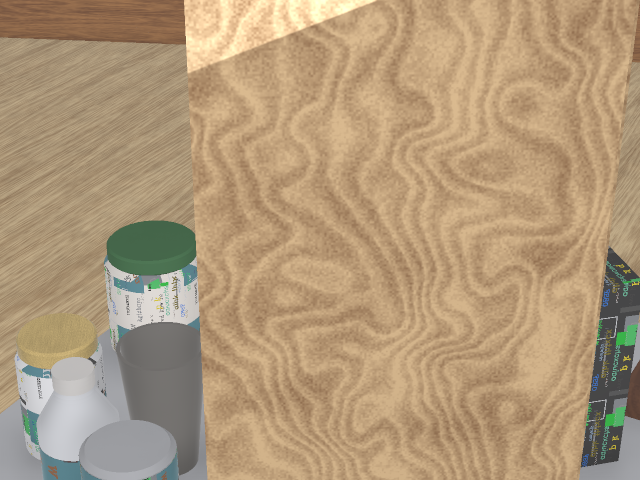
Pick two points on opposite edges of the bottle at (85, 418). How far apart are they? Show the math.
Real span ≈ 5.7 cm
Endpoints: (38, 418), (118, 418)
Apparent span = 118 − 38 = 80 px
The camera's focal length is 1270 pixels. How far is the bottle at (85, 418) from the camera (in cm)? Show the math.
Distance = focal length × real span / apparent span = 1270 × 5.7 / 80 = 90.5 cm
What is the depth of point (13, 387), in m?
2.330
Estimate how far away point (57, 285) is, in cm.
265.7
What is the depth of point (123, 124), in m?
3.414
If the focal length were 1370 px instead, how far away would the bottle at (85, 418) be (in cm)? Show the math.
Distance = focal length × real span / apparent span = 1370 × 5.7 / 80 = 97.6 cm
